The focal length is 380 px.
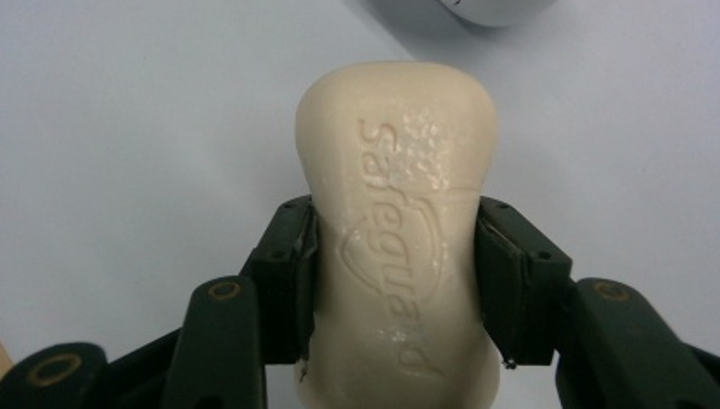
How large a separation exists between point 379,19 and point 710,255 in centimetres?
20.5

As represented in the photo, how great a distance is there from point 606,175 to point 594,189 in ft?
0.03

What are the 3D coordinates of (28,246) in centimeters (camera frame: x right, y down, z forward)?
(-15.6, 2.0, 17.7)

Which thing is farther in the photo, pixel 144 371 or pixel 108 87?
pixel 108 87

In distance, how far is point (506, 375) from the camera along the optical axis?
173 mm

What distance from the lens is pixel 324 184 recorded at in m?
0.08

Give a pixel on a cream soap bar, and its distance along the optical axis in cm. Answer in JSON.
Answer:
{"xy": [397, 231], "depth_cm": 8.1}

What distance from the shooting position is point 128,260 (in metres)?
0.18

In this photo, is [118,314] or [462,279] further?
[118,314]

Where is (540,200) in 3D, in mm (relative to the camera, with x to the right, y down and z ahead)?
(90, -2, 186)

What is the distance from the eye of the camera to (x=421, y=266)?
0.08m

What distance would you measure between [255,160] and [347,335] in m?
0.13

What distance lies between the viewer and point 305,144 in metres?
0.09

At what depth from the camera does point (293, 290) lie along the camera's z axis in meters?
0.07

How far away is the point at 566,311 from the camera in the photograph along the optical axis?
6.7 centimetres

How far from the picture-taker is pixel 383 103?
0.271ft

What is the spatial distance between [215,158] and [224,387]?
155mm

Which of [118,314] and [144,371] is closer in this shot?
[144,371]
